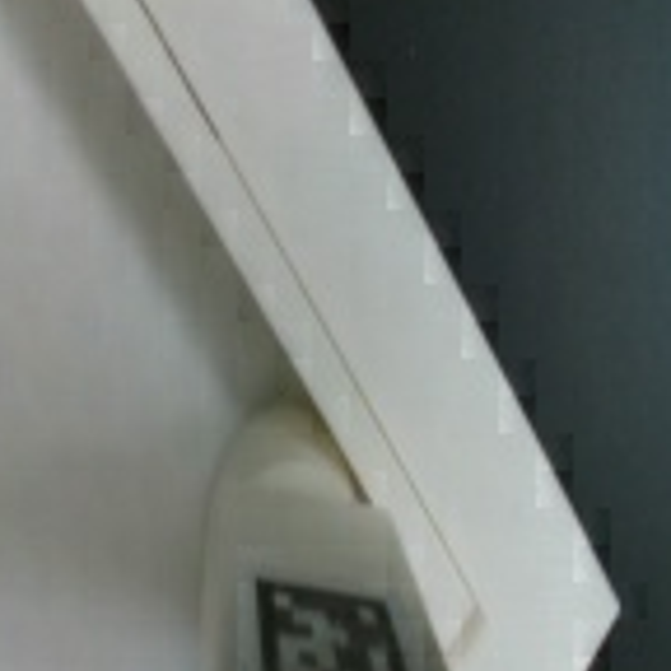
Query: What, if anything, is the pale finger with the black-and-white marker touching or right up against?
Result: A long white bar or panel edge
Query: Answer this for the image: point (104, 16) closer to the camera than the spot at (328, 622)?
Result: No.
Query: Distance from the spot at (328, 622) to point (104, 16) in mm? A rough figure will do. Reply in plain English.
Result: About 67 mm, straight-line.
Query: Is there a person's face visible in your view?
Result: No
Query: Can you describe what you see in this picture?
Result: A long white piece with a thin groove runs diagonally between a pale surface and a dark area, with a pale finger bearing a black-and-white square marker beside it at the bottom.
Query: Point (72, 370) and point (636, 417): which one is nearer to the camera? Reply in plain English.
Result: Point (72, 370) is closer to the camera.
